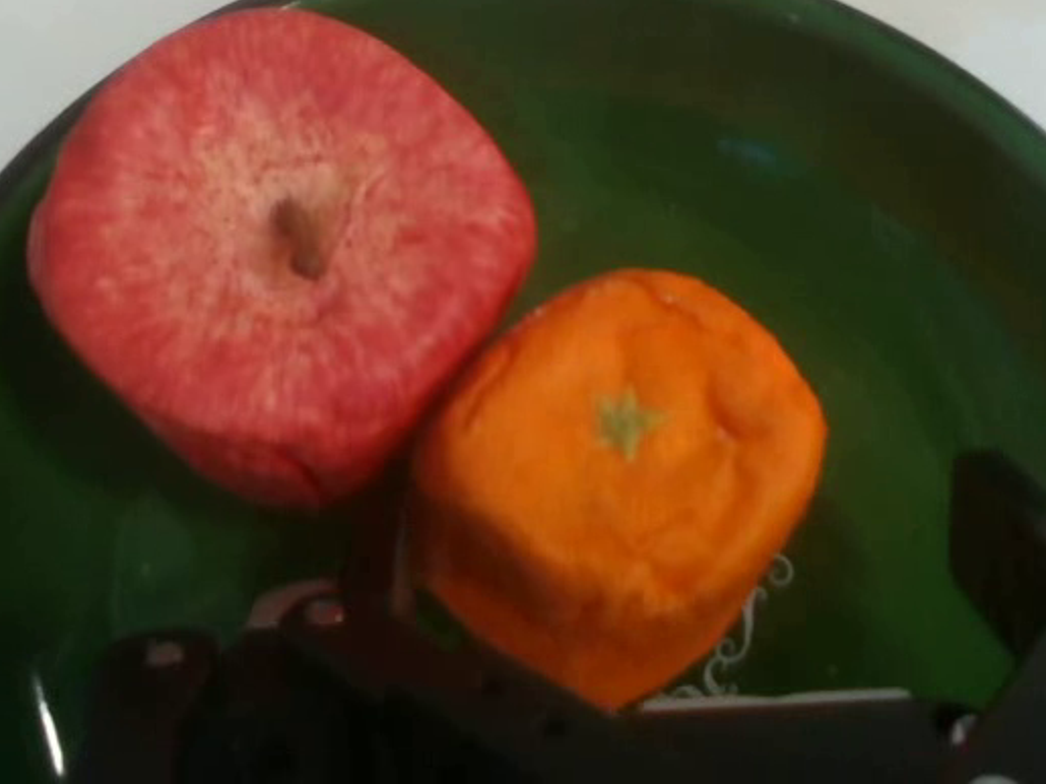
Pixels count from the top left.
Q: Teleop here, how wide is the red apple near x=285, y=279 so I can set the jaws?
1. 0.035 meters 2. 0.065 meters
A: 2.
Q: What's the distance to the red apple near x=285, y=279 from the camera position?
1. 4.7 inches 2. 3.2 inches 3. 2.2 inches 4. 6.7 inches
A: 4.
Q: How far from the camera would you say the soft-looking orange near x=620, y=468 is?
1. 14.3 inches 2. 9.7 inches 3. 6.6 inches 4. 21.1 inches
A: 3.
